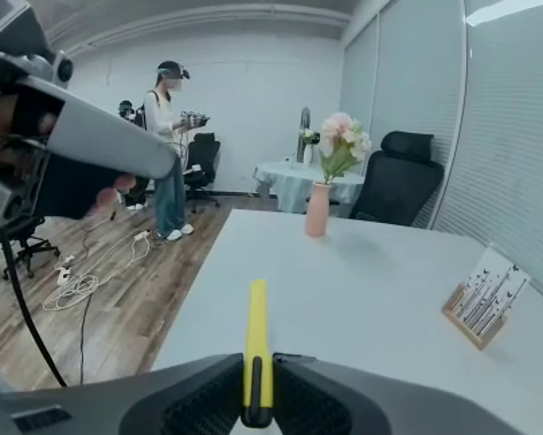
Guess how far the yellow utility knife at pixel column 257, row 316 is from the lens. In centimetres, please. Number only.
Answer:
12.9
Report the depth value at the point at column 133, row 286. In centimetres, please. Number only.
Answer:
135.1
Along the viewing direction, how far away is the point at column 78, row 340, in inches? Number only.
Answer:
30.8
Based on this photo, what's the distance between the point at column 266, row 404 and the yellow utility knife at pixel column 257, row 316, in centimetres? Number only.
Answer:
6.0
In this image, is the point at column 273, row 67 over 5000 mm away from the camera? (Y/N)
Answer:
N
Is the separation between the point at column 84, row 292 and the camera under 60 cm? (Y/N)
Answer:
N
